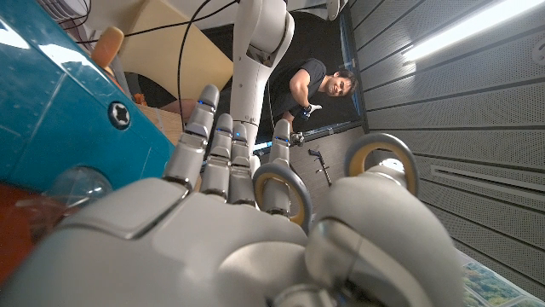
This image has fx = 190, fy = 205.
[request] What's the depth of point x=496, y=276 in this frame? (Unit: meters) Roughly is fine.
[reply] approx. 0.50 meters
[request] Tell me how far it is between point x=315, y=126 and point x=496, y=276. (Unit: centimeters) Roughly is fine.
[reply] approx. 172 centimeters
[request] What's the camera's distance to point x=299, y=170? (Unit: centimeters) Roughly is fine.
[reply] approx. 201 centimeters
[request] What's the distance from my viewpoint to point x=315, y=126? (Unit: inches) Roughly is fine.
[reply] approx. 82 inches
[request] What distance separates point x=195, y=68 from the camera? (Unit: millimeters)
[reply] approx. 1682 millimeters
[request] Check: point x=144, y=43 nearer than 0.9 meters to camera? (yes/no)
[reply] no
